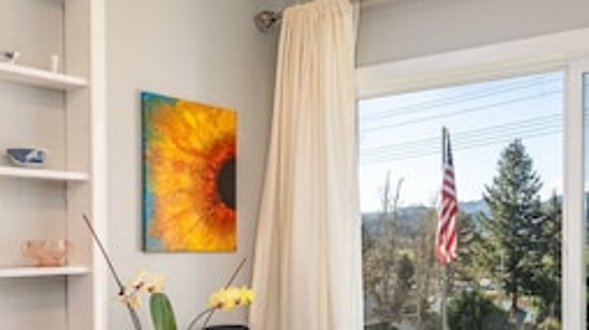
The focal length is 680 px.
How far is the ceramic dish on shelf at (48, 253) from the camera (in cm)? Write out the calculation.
Endpoints: (21, 253), (69, 253)
Real size ≈ 15.9 cm
Size in the image = 69 - 21 = 48 px
Distance from the camera = focal length · real size / size in the image = 680 · 15.9 / 48 = 225.2 cm
